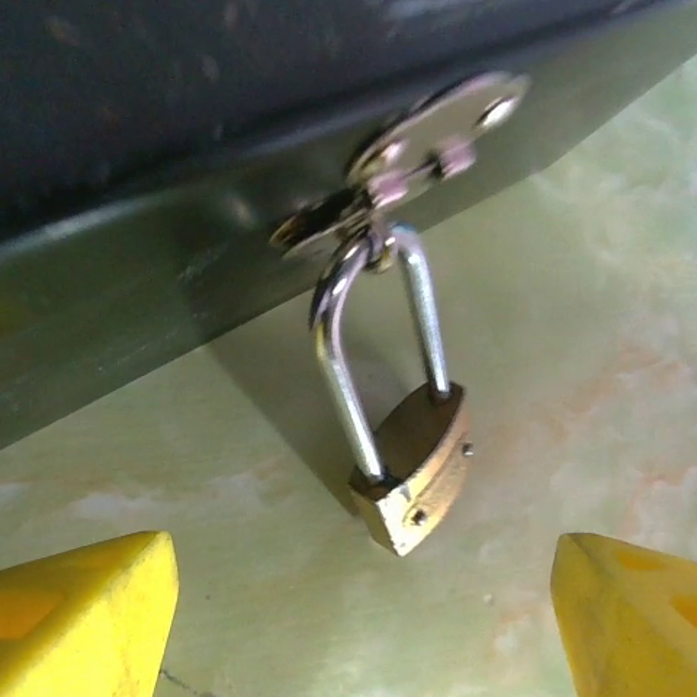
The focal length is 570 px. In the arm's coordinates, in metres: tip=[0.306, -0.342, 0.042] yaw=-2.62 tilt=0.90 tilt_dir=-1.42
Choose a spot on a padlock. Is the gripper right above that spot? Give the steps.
Padlock: pixel (414, 471)
Going straight down, the gripper lands at: (307, 526)
Offset right in the picture: about 0.011 m
Offset up in the picture: about 0.010 m
Picture right, in the arm's axes = (cos(yaw), sin(yaw)) = (cos(-2.62), sin(-2.62)) = (-0.867, -0.498)
Picture up, in the arm's axes = (-sin(yaw), cos(yaw)) = (0.498, -0.867)
Move = offset right * picture right + offset up * picture up = 0.011 * (-0.867, -0.498) + 0.010 * (0.498, -0.867) = (-0.005, -0.014) m
New position = tip + move = (0.306, -0.342) + (-0.005, -0.014) = (0.301, -0.356) m
Length of the move = sqrt((-0.005)^2 + (-0.014)^2) = 0.015 m
Lined up (within 0.02 m)? 0.015 < 0.02, so yes
